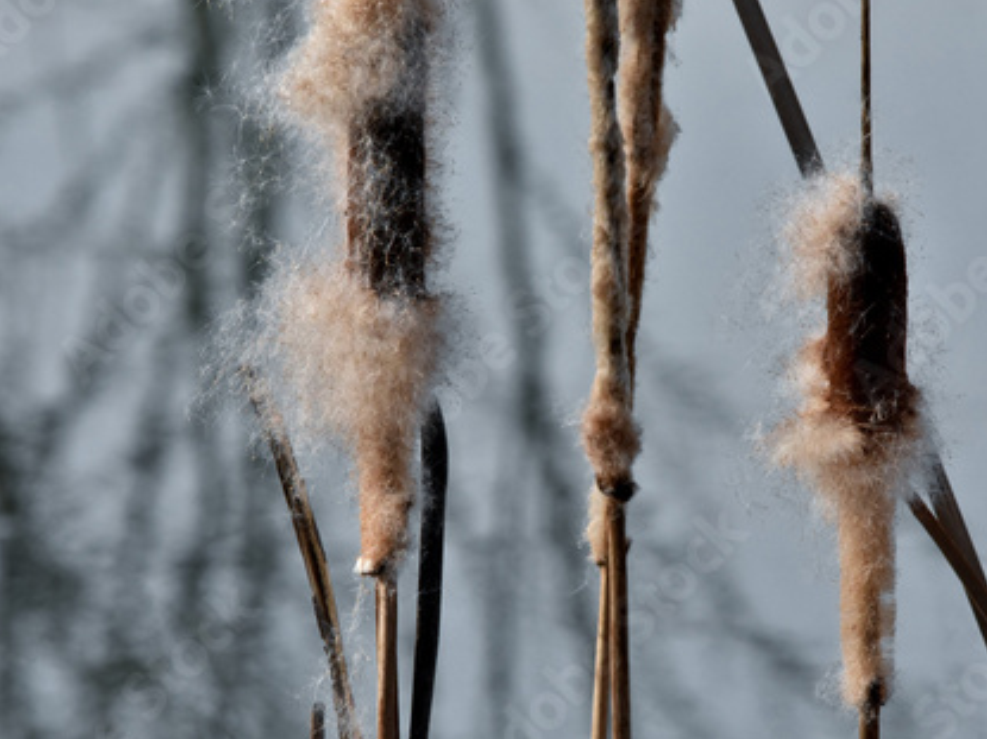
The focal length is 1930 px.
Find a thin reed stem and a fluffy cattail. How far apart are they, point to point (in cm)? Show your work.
Thin reed stem: pixel (952, 516), depth: about 60.6 cm
Fluffy cattail: pixel (855, 409), depth: about 57.0 cm
Gap across the image: about 5.0 cm
Depth gap = 60.6 - 57.0 = 3.6 cm
Straight-line distance = sqrt(gap across the image^2 + depth gap^2) = sqrt(5.0^2 + 3.6^2) = 6.2 cm
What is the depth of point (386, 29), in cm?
56.8
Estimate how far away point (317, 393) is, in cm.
58.5
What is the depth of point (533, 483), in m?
0.877
